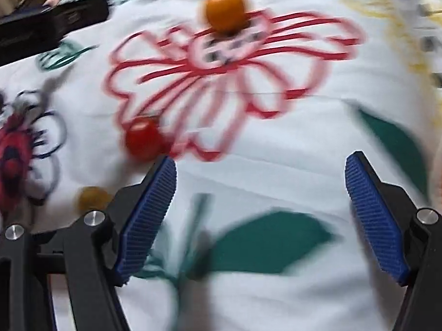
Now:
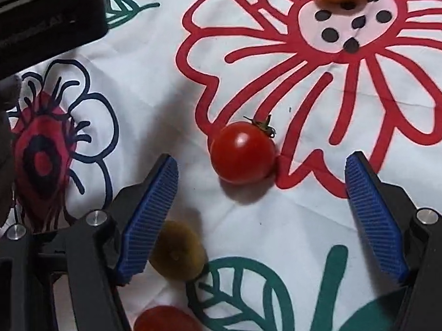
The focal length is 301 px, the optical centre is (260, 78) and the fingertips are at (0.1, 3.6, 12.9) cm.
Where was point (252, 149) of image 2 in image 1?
[146, 133]
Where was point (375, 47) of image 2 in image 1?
[243, 60]
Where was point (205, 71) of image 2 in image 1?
[125, 90]
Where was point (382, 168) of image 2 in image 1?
[236, 138]
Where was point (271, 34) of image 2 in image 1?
[172, 60]
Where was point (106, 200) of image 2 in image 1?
[55, 183]
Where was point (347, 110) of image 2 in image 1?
[217, 104]
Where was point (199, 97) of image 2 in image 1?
[120, 107]
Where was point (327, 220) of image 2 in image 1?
[197, 178]
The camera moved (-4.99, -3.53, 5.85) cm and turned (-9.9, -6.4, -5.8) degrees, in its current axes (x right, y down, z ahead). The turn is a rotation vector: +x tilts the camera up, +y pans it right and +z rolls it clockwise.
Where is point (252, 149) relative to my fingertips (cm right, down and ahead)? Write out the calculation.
In image 1: (146, 133)
Lens distortion: small
Corrected for the turn = (146, 133) rotated by (9.9, 6.4, 5.8) degrees = (182, 70)
Parallax in y = 70 - 149 = -79 px
Pixels from centre = 70 - 78 = -8 px
Depth = (focal length * move down - pixels from centre * move ahead) / parallax = (301 * (-3.53) - (-8) * 5.85) / (-79) = (-1062.53 - (-46.8)) / (-79) = -1015.73 / (-79) = 12.9 cm
Right of the camera = (x - centre x) * depth / focal length = (252 - 260) * 12.9 / 301 = -0.3 cm
Down from the camera = (y - centre y) * depth / focal length = (149 - 78) * 12.9 / 301 = 3.0 cm
Offset = (right, down, depth) - fingertips = (-0.3, 3.0, 12.9) - (0.1, 3.6, 12.9) = (-0.4, -0.6, 0.0) cm
Would closing now pinch that exact spot? yes
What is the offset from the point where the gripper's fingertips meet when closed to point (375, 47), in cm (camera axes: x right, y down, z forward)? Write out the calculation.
In image 1: (243, 60)
Lens distortion: too large to triangulate
Depth by eye: about 16.7 cm
Right of the camera: about 6.8 cm
Down from the camera: about -1.8 cm
Offset = (right, down, depth) - fingertips = (6.8, -1.8, 16.7) - (0.1, 3.6, 12.9) = (6.7, -5.4, 3.8) cm
Would closing now pinch that exact spot? no
